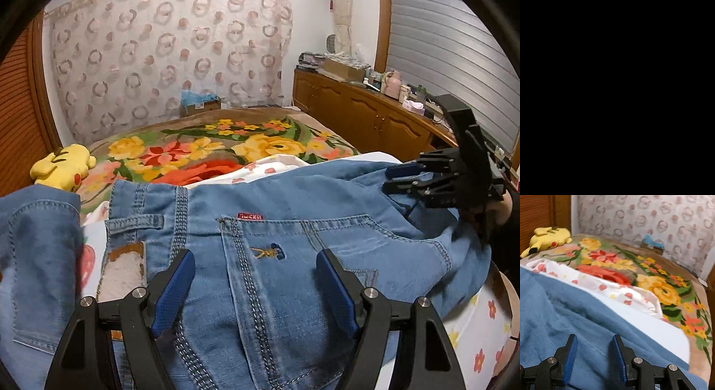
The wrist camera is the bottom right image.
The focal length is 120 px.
Pixel (690, 270) sits one hundred sixty-five centimetres from the camera.
The distance separating pixel (657, 376) and pixel (610, 223) is roughly two hundred six centimetres.
Of pixel (610, 223) and pixel (574, 264), the camera is closer to pixel (574, 264).
The estimated depth of pixel (574, 219) from the camera is one hundred eighty-one centimetres.
The actual distance between pixel (574, 219) and pixel (566, 260) is close to one hundred fifty-nine centimetres.
